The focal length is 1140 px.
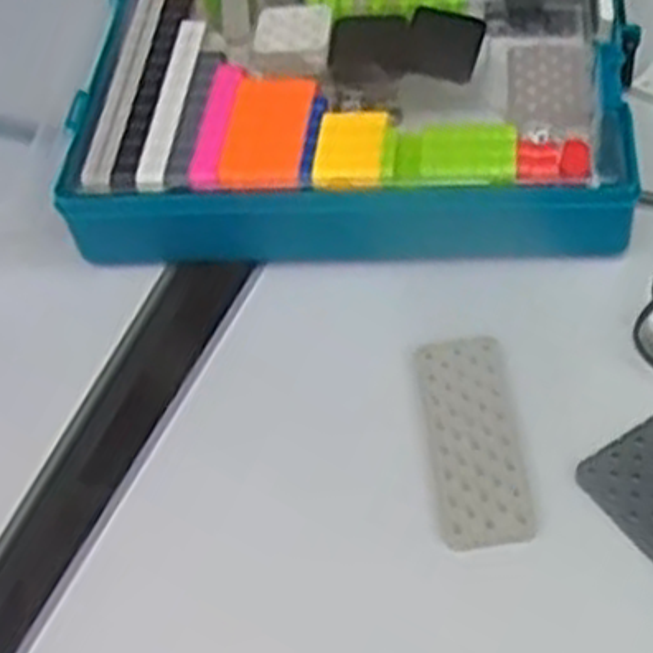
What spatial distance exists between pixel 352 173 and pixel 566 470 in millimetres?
165

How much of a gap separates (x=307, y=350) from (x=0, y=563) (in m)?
0.153

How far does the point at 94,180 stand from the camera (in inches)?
21.17

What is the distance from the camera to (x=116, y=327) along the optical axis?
53.1 cm

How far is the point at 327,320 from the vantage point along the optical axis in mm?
518

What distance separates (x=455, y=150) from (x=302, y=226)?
7.7 cm

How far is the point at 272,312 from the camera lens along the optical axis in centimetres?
52.6

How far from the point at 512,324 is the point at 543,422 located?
0.181 feet

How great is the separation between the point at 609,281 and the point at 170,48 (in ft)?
0.814

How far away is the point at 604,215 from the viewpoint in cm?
50.6

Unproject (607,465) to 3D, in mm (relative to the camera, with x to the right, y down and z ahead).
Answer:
(112, 55, 445)

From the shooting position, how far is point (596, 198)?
504 mm

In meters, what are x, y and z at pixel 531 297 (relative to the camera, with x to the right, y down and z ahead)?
(0.092, -0.013, 0.508)

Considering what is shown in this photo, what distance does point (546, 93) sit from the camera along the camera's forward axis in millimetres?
602

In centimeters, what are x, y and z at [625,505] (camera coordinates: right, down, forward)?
(11.6, 6.9, 43.2)

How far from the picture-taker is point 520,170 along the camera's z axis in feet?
1.662

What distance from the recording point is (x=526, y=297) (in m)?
0.508

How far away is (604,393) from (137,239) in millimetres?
222
